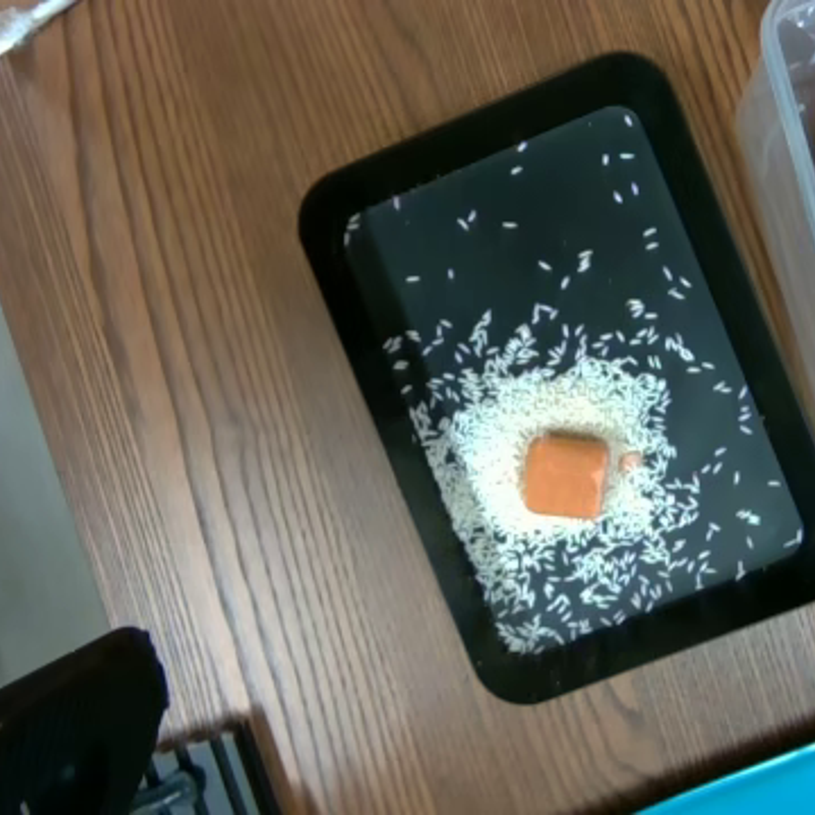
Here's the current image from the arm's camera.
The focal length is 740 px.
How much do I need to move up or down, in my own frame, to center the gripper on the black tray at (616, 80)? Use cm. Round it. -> According to the wrist camera, the black tray sits relative to the claw's center line at 6 centimeters up.
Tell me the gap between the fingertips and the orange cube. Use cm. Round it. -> The gap between the jaw tips and the orange cube is about 26 centimeters.
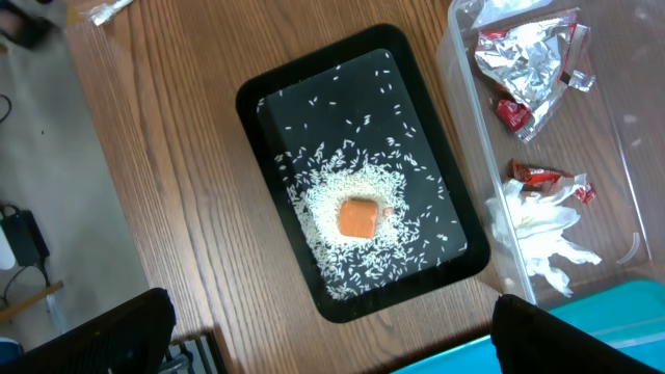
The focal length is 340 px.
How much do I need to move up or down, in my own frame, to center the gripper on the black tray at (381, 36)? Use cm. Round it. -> According to the wrist camera, the black tray sits relative to the claw's center line at 6 centimeters up.
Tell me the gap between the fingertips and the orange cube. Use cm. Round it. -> The gap between the jaw tips and the orange cube is about 26 centimeters.
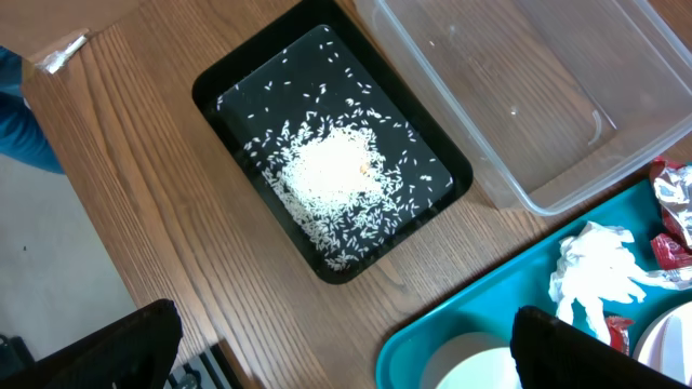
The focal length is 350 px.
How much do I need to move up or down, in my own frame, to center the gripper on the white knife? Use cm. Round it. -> According to the wrist camera, the white knife sits relative to the claw's center line at 21 centimeters down.
